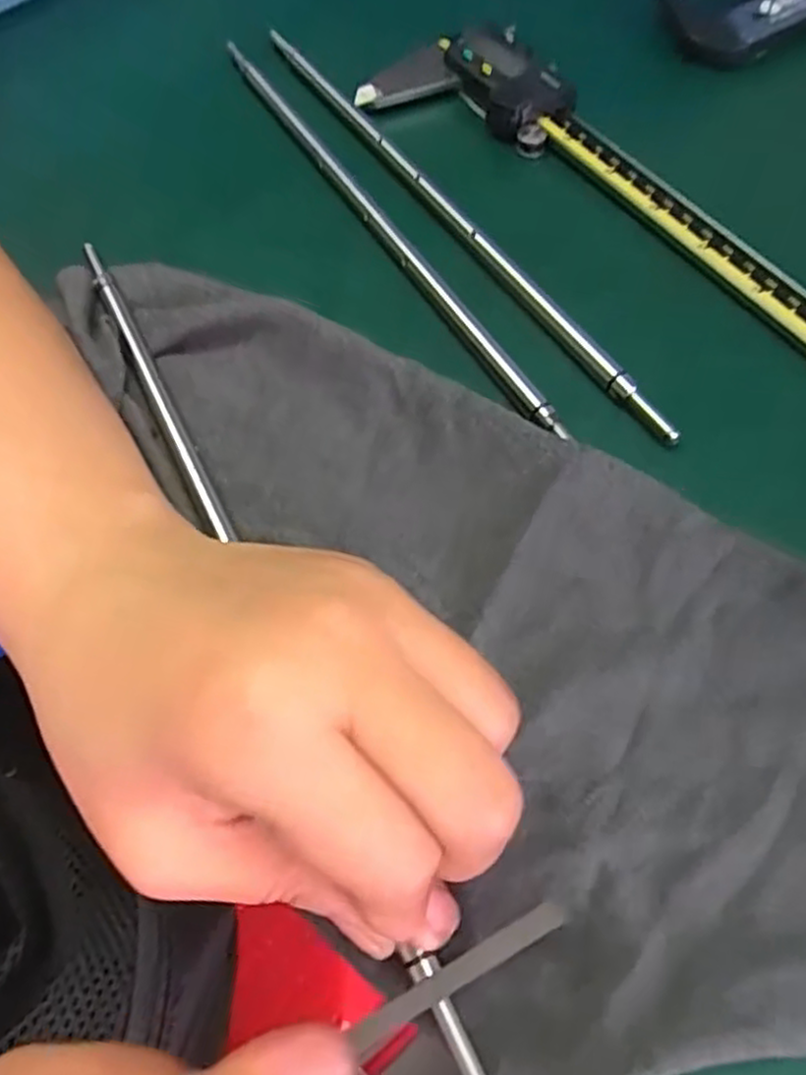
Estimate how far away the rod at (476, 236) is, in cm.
27.6
